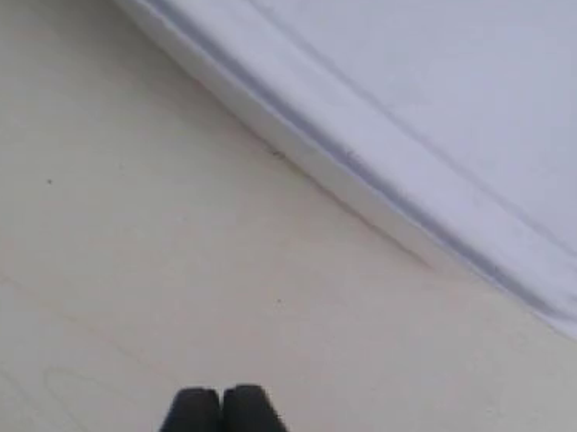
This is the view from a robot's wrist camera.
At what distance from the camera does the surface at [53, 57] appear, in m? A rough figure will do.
0.24 meters.

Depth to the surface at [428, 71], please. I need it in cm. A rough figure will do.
The camera is 19 centimeters from the surface at [428, 71].

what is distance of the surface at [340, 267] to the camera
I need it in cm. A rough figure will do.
It's roughly 25 centimeters from the lens.

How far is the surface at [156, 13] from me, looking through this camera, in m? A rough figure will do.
Approximately 0.18 meters.

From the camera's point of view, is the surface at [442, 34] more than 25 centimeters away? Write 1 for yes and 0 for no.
0

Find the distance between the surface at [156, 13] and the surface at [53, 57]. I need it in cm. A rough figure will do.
Around 7 centimeters.

